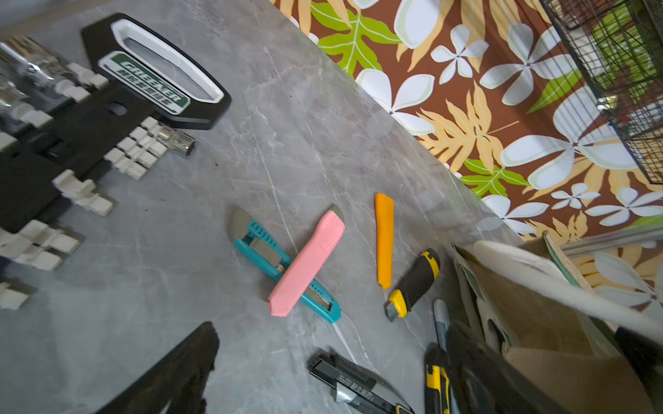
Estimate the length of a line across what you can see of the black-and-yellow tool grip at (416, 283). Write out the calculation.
Real size ≈ 4.0 cm
Edges: (406, 275), (426, 291)
Apparent size = √((426 - 406)² + (291 - 275)²) = 26 px
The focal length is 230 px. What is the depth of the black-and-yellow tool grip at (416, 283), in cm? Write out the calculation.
Depth = focal length × real size / apparent size = 230 × 4.0 / 26 = 35.4 cm
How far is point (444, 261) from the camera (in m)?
0.445
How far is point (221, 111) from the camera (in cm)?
27.4
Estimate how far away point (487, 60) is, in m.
0.454
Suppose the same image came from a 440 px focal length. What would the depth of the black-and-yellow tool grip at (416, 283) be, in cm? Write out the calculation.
Depth = focal length × real size / apparent size = 440 × 4.0 / 26 = 67.7 cm
